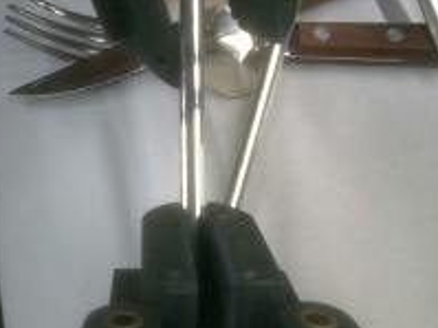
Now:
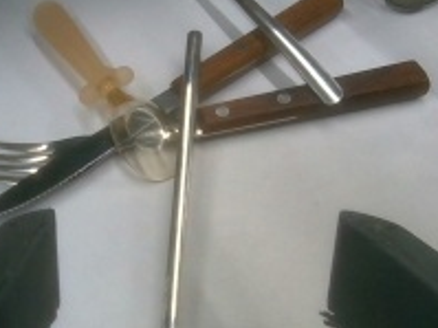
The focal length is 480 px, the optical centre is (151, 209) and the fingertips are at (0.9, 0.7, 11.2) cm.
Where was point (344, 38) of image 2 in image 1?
out of view
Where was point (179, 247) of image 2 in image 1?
[242, 178]
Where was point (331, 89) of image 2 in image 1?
out of view
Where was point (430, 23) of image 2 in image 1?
out of view
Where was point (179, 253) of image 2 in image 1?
[241, 184]
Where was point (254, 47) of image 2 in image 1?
out of view
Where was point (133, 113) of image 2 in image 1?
[219, 11]
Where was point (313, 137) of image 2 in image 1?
[411, 88]
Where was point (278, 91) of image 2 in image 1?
[390, 24]
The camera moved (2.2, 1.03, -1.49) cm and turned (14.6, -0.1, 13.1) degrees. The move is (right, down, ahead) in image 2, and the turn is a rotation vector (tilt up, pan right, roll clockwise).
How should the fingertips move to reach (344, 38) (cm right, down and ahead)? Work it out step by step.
In image 1: out of view, so can't triangulate
Estimated depth ≈ 23.0 cm
Right of the camera = (x - centre x) · depth / focal length = (344 - 151) · 23.0 / 480 = 9.2 cm
Down from the camera = (y - centre y) · depth / focal length = (38 - 209) · 23.0 / 480 = -8.2 cm
Offset = (right, down, depth) - fingertips = (9.2, -8.2, 23.0) - (0.9, 0.7, 11.2) = (8.3, -8.9, 11.8) cm
Between the fingers? no
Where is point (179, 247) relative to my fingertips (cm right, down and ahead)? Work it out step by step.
In image 1: (242, 178)
Lens distortion: small
With the camera's turn undone = (242, 178) rotated by (-14.6, 0.1, -13.1) degrees = (248, 280)
Shift in x = 248 - 179 = 69 px
Pixels from centre = 248 - 151 = 97 px
Depth = (focal length · move right - pixels from centre · move ahead) / shift = (480 · 2.2 - 97 · (-1.49)) / 69 = (1056 - (-144.53)) / 69 = 1200.53 / 69 = 17.4 cm
Right of the camera = (x - centre x) · depth / focal length = (179 - 151) · 17.4 / 480 = 1.0 cm
Down from the camera = (y - centre y) · depth / focal length = (247 - 209) · 17.4 / 480 = 1.4 cm
Offset = (right, down, depth) - fingertips = (1.0, 1.4, 17.4) - (0.9, 0.7, 11.2) = (0.1, 0.7, 6.2) cm
Between the fingers? no
